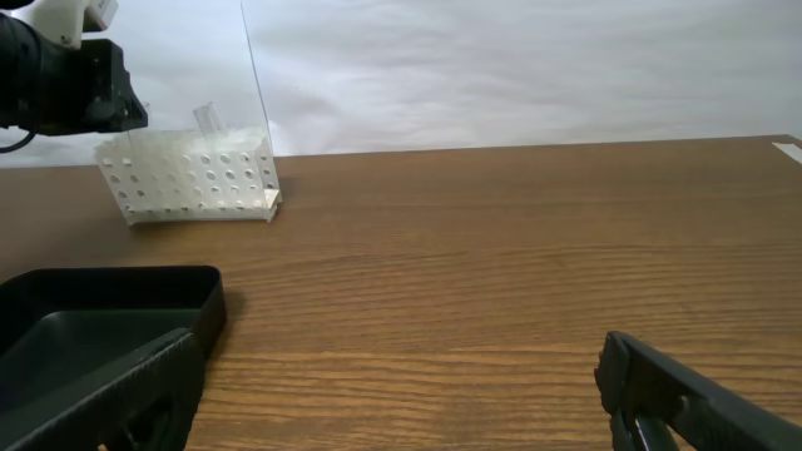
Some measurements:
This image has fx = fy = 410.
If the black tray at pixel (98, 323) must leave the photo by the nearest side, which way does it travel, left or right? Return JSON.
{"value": "left"}
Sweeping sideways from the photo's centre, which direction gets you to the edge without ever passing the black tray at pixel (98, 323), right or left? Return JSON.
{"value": "right"}
